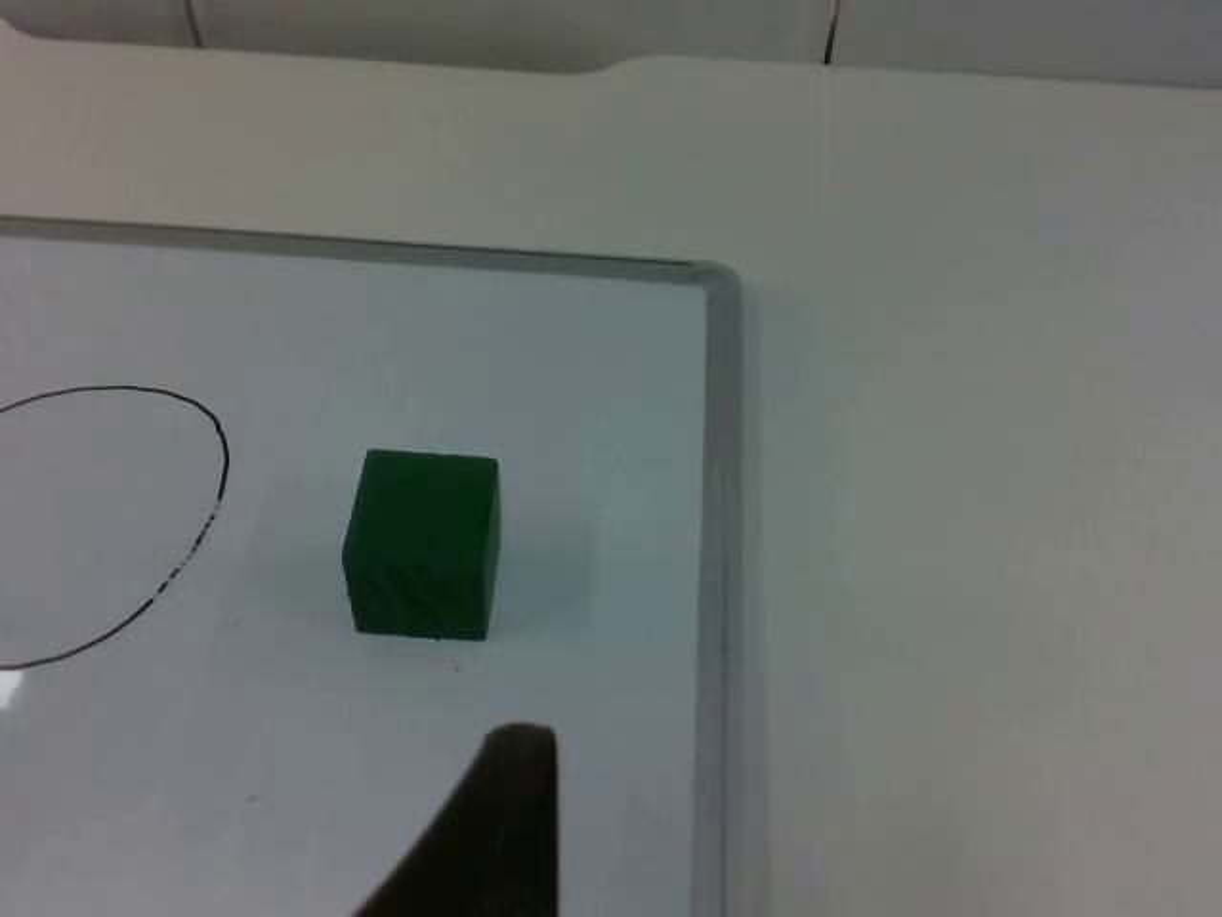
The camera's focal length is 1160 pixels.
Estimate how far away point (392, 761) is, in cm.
40.1
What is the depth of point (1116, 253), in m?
0.601
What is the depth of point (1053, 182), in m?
0.640
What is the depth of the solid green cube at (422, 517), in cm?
43.5
